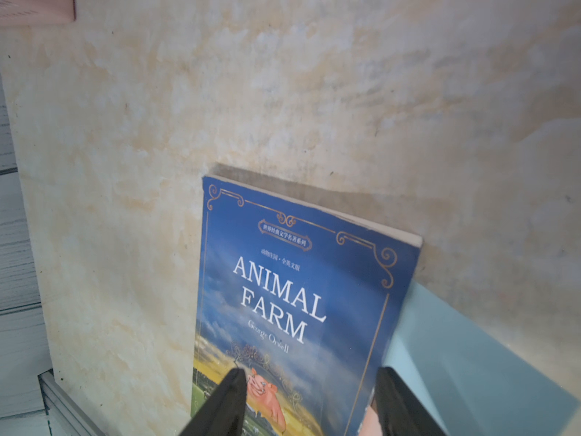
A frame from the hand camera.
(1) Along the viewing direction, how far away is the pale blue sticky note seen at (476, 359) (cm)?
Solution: Roughly 10.5 centimeters.
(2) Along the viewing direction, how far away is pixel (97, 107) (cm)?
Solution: Roughly 25.9 centimeters.
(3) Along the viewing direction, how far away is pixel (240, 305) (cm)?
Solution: Roughly 17.3 centimeters.
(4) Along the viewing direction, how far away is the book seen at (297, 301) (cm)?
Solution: Roughly 14.3 centimeters.
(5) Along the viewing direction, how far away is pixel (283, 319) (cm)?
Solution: Roughly 15.1 centimeters.
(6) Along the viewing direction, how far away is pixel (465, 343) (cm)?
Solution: Roughly 10.7 centimeters.
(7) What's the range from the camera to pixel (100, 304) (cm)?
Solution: Roughly 32.2 centimeters.
